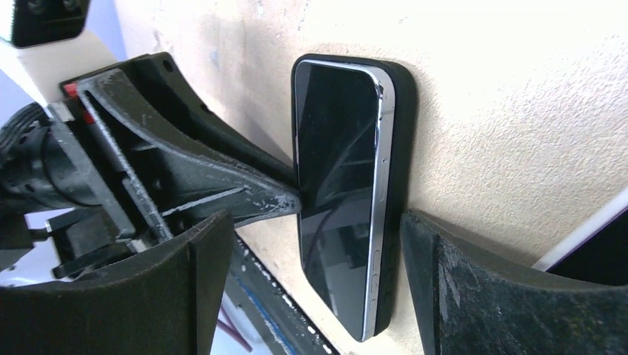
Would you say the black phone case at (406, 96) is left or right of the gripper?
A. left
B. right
B

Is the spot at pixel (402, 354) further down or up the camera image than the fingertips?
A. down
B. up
A

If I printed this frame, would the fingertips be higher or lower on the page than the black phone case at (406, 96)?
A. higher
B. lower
B

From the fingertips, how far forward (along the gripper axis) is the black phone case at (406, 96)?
23 mm

